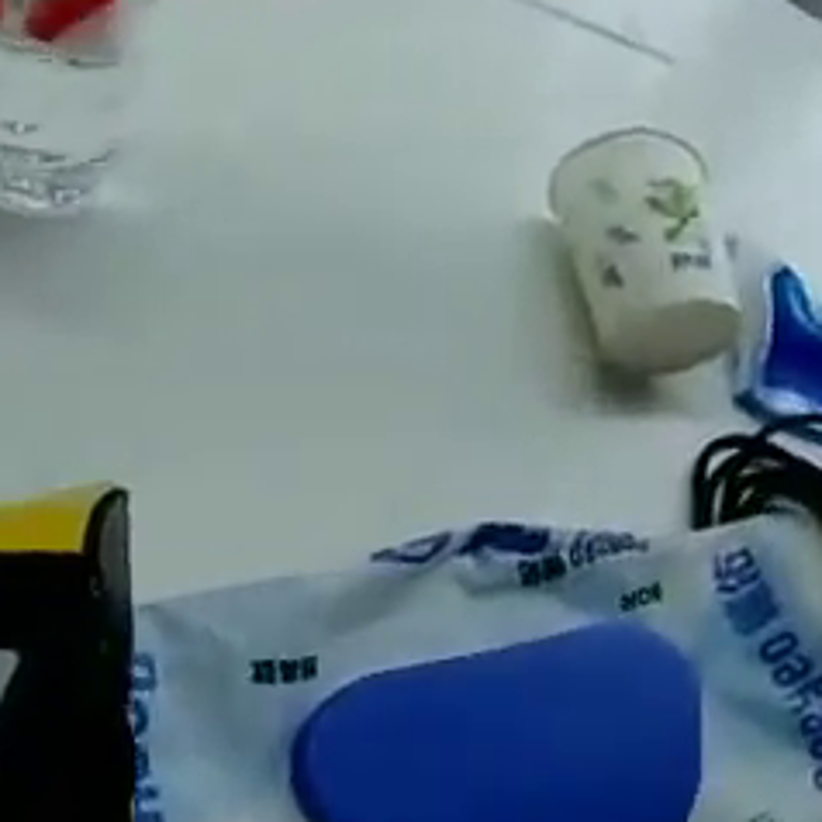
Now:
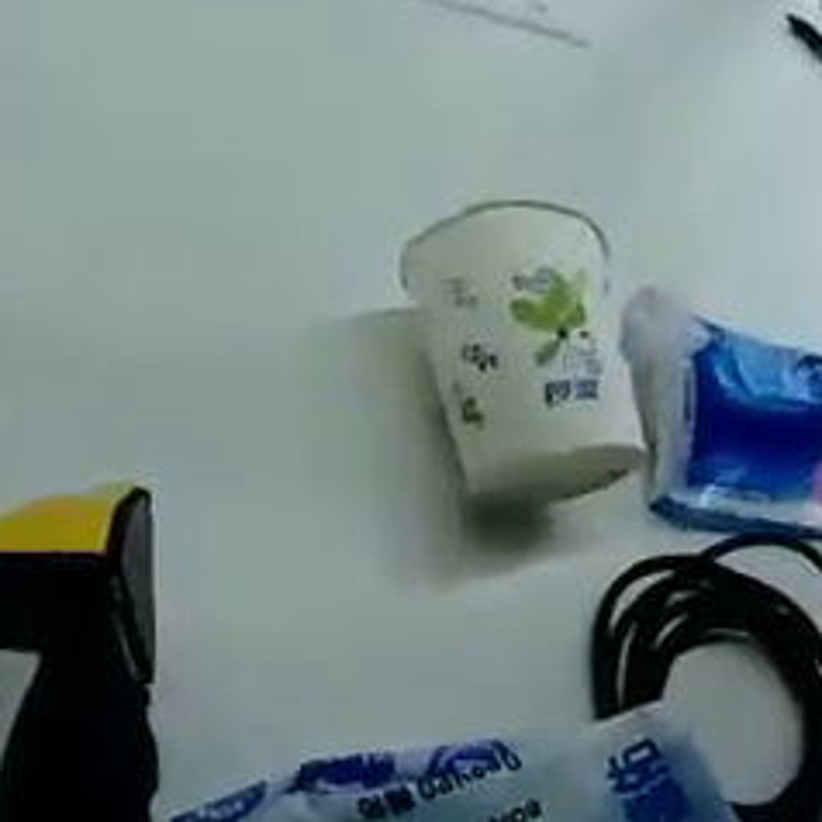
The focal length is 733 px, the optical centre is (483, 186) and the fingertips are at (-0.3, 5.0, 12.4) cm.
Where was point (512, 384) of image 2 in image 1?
[646, 254]
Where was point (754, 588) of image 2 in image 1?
[817, 474]
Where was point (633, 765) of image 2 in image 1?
[733, 569]
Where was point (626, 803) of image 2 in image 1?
[727, 603]
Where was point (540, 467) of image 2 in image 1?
[661, 327]
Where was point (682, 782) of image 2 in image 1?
[773, 586]
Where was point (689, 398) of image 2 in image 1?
[767, 316]
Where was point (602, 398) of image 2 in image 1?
[714, 271]
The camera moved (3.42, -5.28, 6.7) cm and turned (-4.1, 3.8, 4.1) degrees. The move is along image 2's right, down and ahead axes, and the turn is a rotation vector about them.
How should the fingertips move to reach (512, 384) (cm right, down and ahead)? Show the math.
Same point in image 1: (646, 254)
Lens distortion: small
Without the rotation = (646, 254) rotated by (4.1, -3.8, -4.1) degrees = (598, 191)
Parallax in y = 191 − 384 = -193 px
Pixels from centre = 191 − 186 = 5 px
Depth = (focal length × move down − pixels from centre × move ahead) ÷ parallax = (733 × (-5.28) − 5 × 6.7) ÷ (-193) = (-3870.24 − 33.5) ÷ (-193) = -3903.74 ÷ (-193) = 20.2 cm
Right of the camera = (x − centre x) × depth ÷ focal length = (512 − 483) × 20.2 ÷ 733 = 0.8 cm
Down from the camera = (y − centre y) × depth ÷ focal length = (384 − 186) × 20.2 ÷ 733 = 5.5 cm
Offset = (right, down, depth) − fingertips = (0.8, 5.5, 20.2) − (-0.3, 5.0, 12.4) = (1.1, 0.5, 7.8) cm
Would the fingertips close on that exact spot? no
